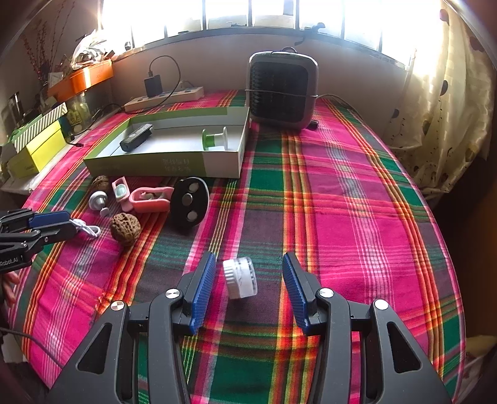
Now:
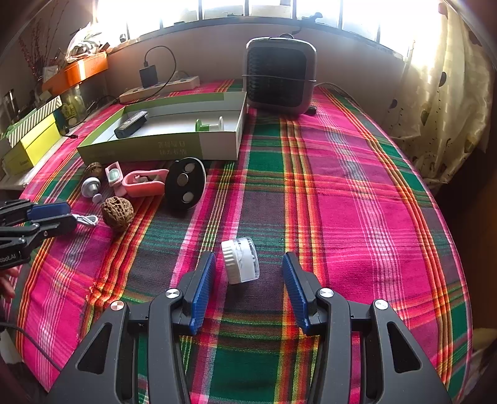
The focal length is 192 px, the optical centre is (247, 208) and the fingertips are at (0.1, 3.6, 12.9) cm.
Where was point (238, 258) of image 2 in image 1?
[238, 276]
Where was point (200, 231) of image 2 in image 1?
[204, 249]
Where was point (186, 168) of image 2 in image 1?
[190, 187]
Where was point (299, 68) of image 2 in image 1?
[301, 84]
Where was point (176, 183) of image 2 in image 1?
[181, 202]
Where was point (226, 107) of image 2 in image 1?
[229, 122]
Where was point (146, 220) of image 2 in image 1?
[152, 236]
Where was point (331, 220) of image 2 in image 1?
[327, 238]
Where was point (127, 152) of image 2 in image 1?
[132, 166]
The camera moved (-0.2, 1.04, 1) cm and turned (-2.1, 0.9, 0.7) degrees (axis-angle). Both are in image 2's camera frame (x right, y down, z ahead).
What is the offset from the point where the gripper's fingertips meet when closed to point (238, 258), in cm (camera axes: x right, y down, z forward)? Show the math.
Same point in image 1: (238, 276)
Lens distortion: too large to triangulate
Estimated depth: about 10.2 cm
Right of the camera = (x - centre x) * depth / focal length = (238 - 247) * 10.2 / 192 = -0.5 cm
Down from the camera = (y - centre y) * depth / focal length = (258 - 208) * 10.2 / 192 = 2.7 cm
Offset = (right, down, depth) - fingertips = (-0.5, 2.7, 10.2) - (0.1, 3.6, 12.9) = (-0.6, -0.9, -2.7) cm
If I closed now, would that point be between the fingertips? maybe
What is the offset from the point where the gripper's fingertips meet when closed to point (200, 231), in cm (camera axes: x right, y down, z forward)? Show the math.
Same point in image 1: (204, 249)
Lens distortion: too large to triangulate
Estimated depth: about 14.4 cm
Right of the camera = (x - centre x) * depth / focal length = (200 - 247) * 14.4 / 192 = -3.5 cm
Down from the camera = (y - centre y) * depth / focal length = (231 - 208) * 14.4 / 192 = 1.7 cm
Offset = (right, down, depth) - fingertips = (-3.5, 1.7, 14.4) - (0.1, 3.6, 12.9) = (-3.6, -1.9, 1.5) cm
If I closed now, would that point be between the fingertips? no
